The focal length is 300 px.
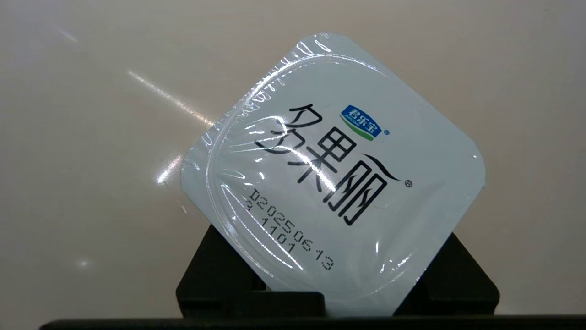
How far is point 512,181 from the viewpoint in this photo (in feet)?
0.48

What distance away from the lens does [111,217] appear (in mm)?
153

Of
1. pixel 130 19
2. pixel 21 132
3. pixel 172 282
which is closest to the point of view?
pixel 172 282

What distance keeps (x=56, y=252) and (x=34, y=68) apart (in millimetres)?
128

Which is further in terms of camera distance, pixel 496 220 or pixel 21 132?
pixel 21 132

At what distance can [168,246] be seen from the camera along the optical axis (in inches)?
5.75

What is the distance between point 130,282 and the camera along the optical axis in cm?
14.1

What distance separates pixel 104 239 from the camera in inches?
5.88

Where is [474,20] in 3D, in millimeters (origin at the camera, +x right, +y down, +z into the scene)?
(115, -93, 188)

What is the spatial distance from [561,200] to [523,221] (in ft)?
0.08

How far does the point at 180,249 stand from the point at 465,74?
185 millimetres

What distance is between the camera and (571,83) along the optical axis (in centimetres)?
16.7

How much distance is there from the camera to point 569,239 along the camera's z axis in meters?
0.14

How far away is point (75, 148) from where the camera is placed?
17.0cm

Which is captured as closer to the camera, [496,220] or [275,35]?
[496,220]

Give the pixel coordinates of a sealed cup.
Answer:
[334, 183]

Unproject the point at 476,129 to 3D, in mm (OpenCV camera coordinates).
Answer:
(99, -19, 160)
